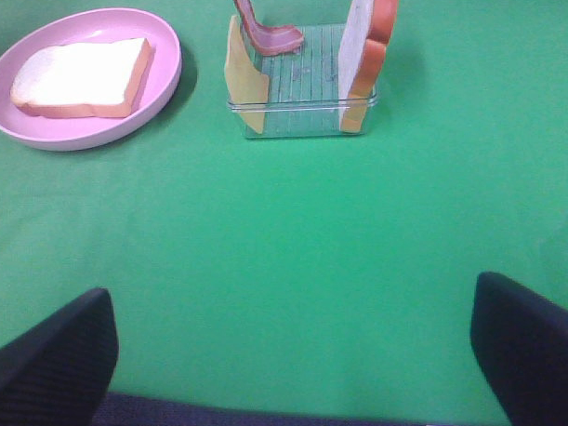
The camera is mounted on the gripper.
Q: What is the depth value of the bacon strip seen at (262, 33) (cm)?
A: 49.9 centimeters
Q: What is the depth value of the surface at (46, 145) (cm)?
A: 43.0 centimeters
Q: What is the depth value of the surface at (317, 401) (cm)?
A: 31.4 centimeters
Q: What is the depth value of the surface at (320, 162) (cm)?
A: 41.7 centimeters
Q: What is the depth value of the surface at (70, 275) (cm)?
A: 38.1 centimeters
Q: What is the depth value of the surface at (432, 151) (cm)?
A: 41.1 centimeters
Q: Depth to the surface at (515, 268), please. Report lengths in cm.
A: 34.8 centimeters
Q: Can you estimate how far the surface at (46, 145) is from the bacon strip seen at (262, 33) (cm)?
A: 24.6 centimeters
